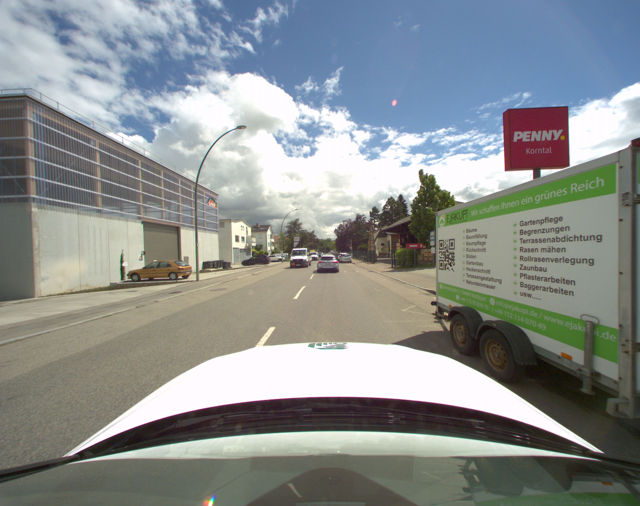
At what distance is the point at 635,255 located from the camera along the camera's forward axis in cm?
187

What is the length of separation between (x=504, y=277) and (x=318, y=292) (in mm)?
7264

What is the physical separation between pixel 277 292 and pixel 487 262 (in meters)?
8.07

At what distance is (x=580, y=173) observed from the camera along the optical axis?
2106mm

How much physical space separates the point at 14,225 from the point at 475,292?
25002 mm

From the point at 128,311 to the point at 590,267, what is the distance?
10.3 m

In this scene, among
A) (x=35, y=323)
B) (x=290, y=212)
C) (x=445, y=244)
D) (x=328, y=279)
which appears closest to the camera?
(x=445, y=244)

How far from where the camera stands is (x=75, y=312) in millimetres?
7564

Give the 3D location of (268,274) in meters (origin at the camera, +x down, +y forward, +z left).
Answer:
(1.88, 20.31, 4.78)

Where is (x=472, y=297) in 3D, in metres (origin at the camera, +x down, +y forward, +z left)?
(0.69, 3.62, -2.24)

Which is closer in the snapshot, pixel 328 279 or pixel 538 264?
pixel 538 264

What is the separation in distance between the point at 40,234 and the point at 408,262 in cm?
2612

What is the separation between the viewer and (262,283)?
43.9 feet

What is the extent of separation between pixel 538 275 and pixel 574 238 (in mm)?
505

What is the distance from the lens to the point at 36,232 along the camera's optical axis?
1538 cm

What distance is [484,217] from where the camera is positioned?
11.0ft

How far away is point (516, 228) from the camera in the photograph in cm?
280

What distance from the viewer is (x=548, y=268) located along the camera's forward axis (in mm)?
2410

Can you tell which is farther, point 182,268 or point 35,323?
point 182,268

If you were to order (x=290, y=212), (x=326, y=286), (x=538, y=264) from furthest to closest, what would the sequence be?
(x=290, y=212), (x=326, y=286), (x=538, y=264)

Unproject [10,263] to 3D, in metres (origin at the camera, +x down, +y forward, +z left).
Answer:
(0.72, 15.26, 20.00)

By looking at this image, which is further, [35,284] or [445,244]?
[35,284]

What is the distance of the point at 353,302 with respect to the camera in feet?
24.4
